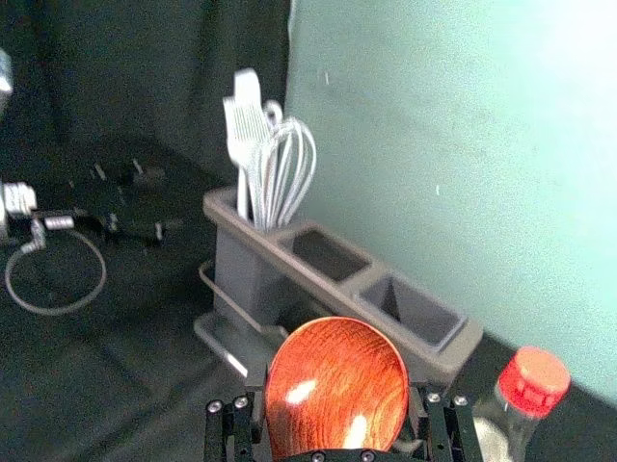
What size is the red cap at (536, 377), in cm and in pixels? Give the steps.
Physical size ≈ 3.9 cm
Edges: (515, 407), (553, 355)
Size in pixels = sqrt((553 - 515)^2 + (407 - 355)^2) = 64 px
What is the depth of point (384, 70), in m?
0.77
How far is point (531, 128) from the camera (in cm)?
64.6
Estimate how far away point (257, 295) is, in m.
0.34
